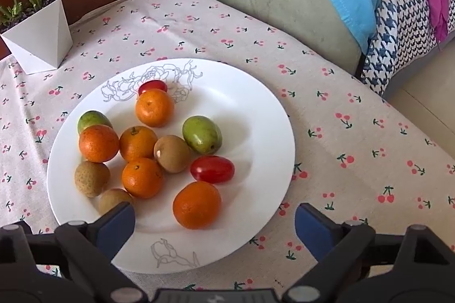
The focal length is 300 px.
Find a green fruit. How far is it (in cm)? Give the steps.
Pixel: (202, 133)
Endpoints: (187, 119), (217, 150)
Apparent span = sqrt((217 - 187)^2 + (150 - 119)^2) = 43 px
Real span: about 3.4 cm
Distance = focal length * real span / apparent span = 300 * 3.4 / 43 = 23.7 cm
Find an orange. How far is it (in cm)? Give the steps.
Pixel: (197, 203)
Endpoints: (179, 222), (216, 188)
Apparent span = sqrt((216 - 179)^2 + (222 - 188)^2) = 50 px
Real span: about 3.3 cm
Distance = focal length * real span / apparent span = 300 * 3.3 / 50 = 19.8 cm
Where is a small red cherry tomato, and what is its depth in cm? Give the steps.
Pixel: (210, 168)
Endpoints: (190, 169), (234, 169)
Apparent span = 234 - 190 = 44 px
Real span: about 3.1 cm
Distance = focal length * real span / apparent span = 300 * 3.1 / 44 = 21.1 cm
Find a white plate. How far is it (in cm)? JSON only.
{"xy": [253, 122], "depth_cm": 25.0}
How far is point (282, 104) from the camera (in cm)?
26.8
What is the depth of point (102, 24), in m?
0.406
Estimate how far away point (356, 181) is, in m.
0.218
